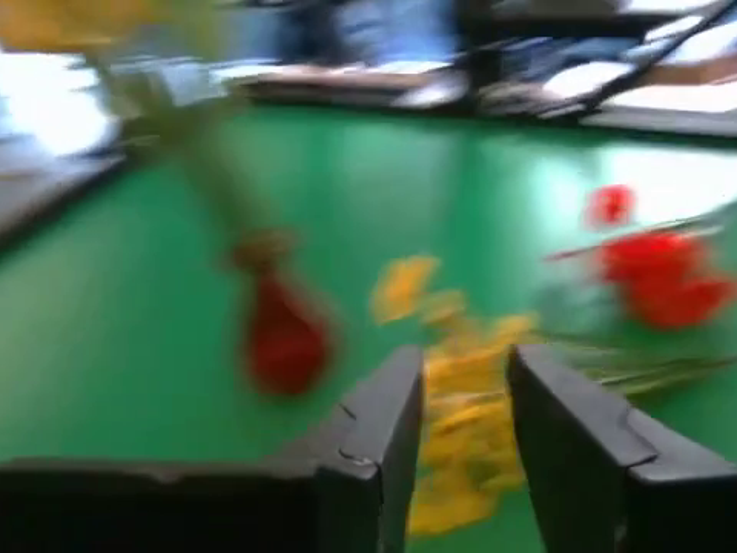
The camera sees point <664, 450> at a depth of 0.058 metres.
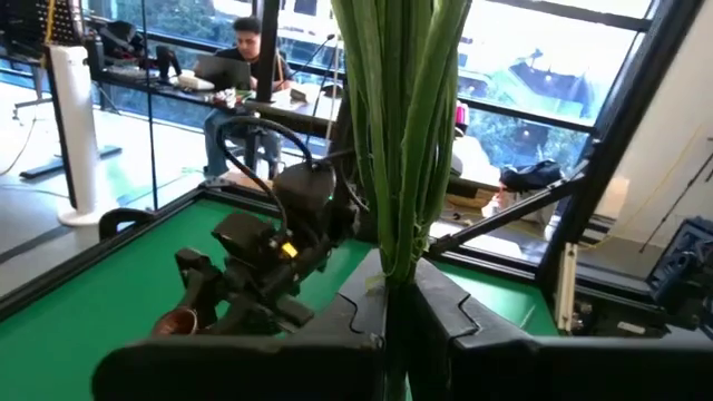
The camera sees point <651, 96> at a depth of 0.546 metres.
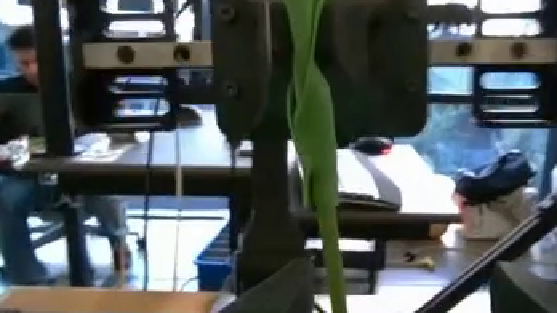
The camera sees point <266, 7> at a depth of 0.171 metres.
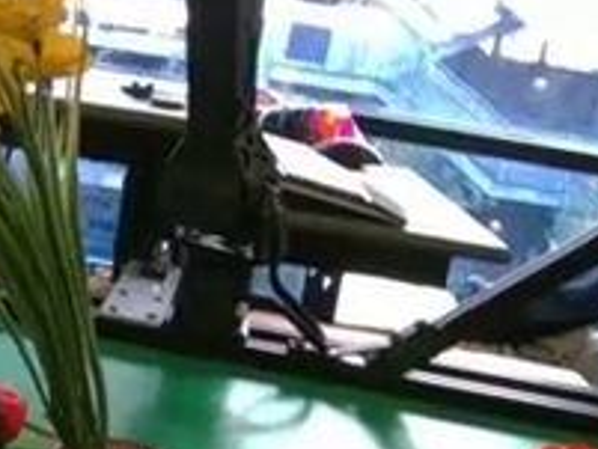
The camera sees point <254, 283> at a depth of 0.795 metres.
